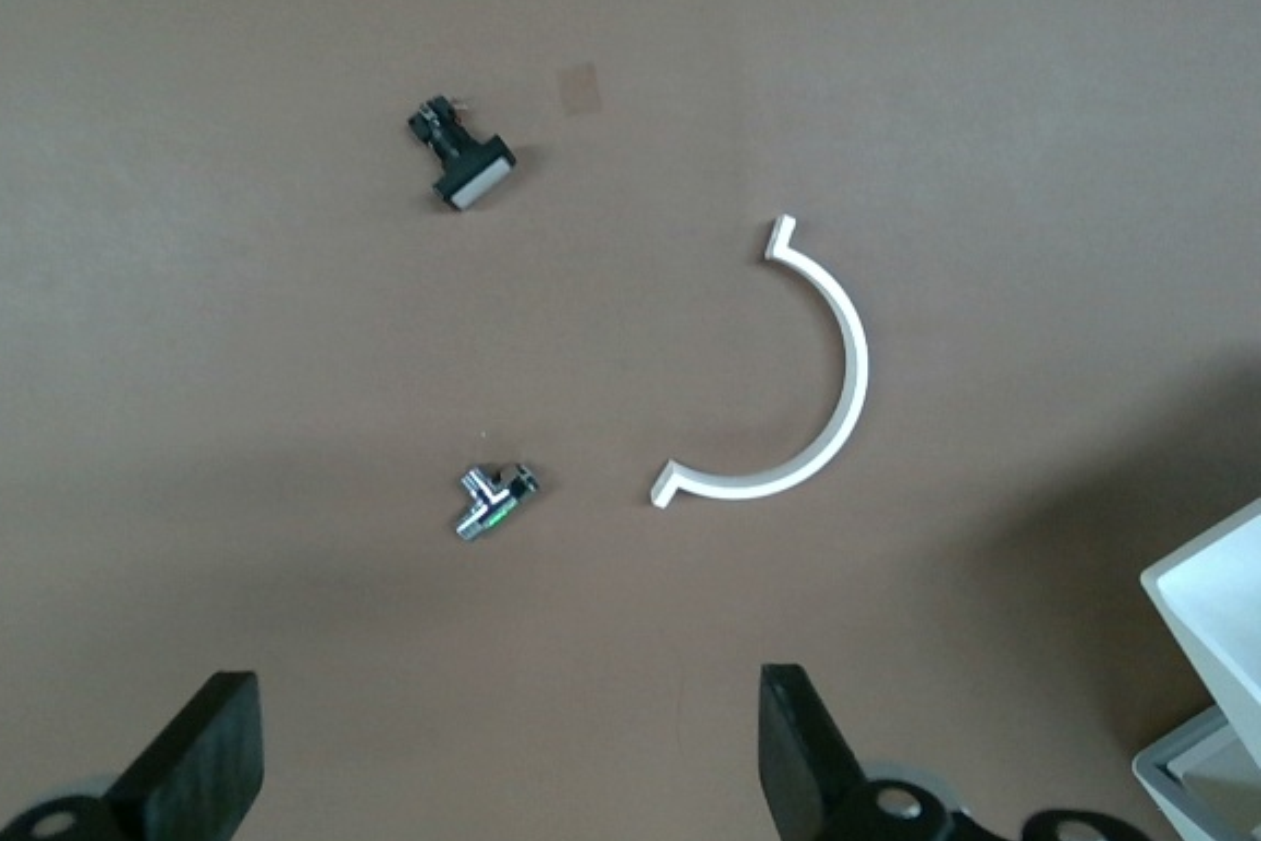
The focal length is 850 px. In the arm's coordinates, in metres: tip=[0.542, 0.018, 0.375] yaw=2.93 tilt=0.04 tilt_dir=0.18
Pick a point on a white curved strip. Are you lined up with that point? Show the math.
White curved strip: at (724, 488)
Going straight down, the gripper lands at: (576, 403)
Offset right in the image ≈ 0.092 m
Offset up in the image ≈ -0.052 m
Image right, in the arm's axes = (cos(yaw), sin(yaw)) = (cos(2.93), sin(2.93)) = (-0.978, 0.210)
Image up, in the arm's axes = (-sin(yaw), cos(yaw)) = (-0.210, -0.978)
Move = offset right * image right + offset up * image up = 0.092 * (-0.978, 0.210) + (-0.052) * (-0.210, -0.978) = (-0.079, 0.070) m
New position = tip + move = (0.542, 0.018) + (-0.079, 0.070) = (0.463, 0.088) m
Distance to move = sqrt((-0.079)^2 + 0.070^2) = 0.106 m
Lined up (within 0.02 m)? 0.106 >= 0.02, so no
